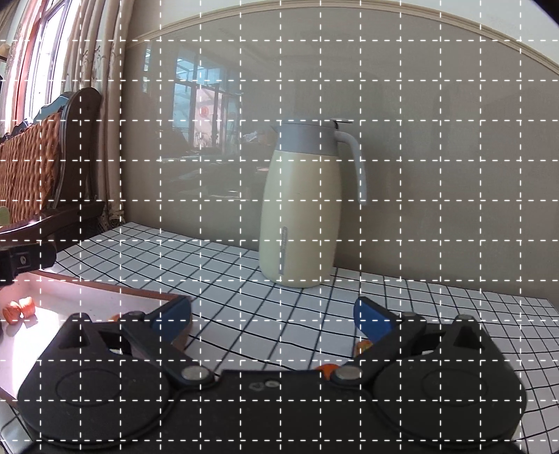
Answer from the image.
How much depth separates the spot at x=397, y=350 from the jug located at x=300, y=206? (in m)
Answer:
0.310 meters
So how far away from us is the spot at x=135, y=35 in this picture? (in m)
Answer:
0.515 meters
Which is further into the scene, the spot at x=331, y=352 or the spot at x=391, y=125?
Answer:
the spot at x=391, y=125
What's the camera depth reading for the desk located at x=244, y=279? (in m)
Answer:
0.437 meters
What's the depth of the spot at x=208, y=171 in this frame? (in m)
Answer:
0.567 meters
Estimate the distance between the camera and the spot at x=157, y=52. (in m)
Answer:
0.513 meters
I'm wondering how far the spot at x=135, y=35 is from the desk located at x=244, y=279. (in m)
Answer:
0.761 meters
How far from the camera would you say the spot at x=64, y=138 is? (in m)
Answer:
0.485 meters
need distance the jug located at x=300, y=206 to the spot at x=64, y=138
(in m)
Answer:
0.637 meters
